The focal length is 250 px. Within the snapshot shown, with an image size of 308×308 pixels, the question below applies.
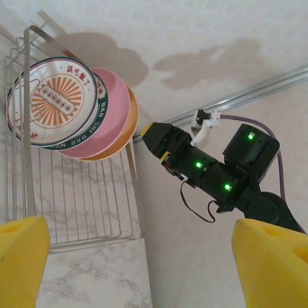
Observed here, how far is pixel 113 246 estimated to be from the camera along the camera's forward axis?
0.64m

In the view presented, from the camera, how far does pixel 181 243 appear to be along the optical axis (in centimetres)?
79.7

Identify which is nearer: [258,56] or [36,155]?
[36,155]

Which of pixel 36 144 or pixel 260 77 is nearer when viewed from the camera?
pixel 36 144

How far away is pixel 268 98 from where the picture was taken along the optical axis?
0.82m

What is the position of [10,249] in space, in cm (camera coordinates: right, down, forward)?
(-4.0, 2.7, 6.7)

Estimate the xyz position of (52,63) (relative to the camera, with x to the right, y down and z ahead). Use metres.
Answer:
(-0.194, -0.175, 0.468)

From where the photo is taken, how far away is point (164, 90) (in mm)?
772

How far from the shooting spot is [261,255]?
0.08 metres

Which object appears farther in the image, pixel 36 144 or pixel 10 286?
pixel 36 144

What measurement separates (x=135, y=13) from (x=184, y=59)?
0.19m

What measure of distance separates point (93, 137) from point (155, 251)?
50.5 cm

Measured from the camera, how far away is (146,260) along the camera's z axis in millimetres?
800

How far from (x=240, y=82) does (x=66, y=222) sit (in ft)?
2.12

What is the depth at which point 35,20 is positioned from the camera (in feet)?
1.63

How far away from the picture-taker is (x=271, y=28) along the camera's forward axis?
2.010ft

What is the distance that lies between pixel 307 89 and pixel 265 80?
118 millimetres
